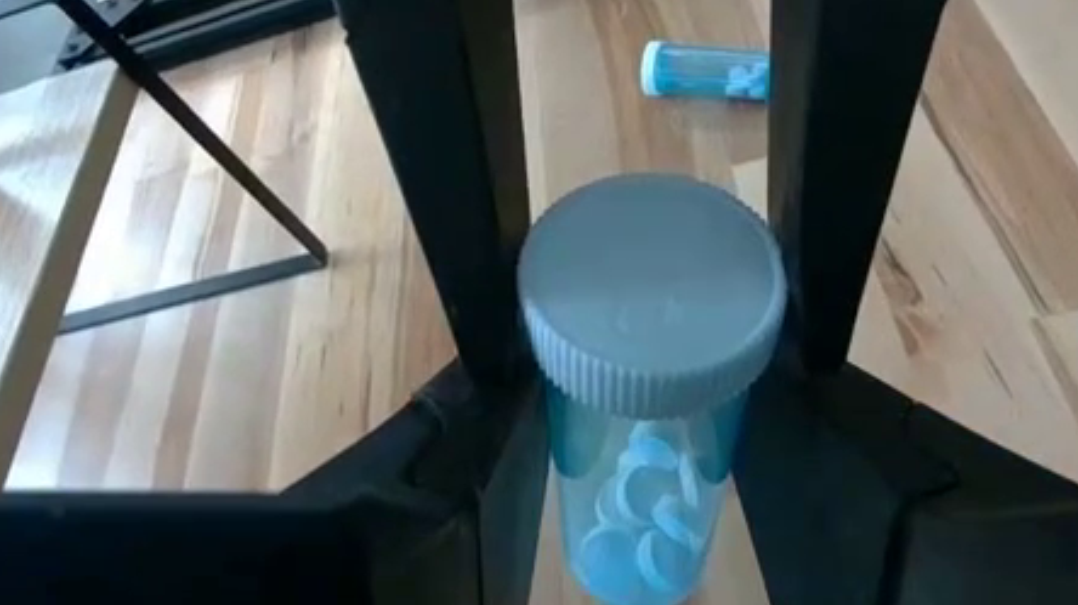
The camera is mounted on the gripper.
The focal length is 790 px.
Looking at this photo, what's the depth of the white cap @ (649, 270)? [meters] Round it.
I'd say 0.08 meters.
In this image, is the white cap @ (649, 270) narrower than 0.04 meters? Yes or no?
yes
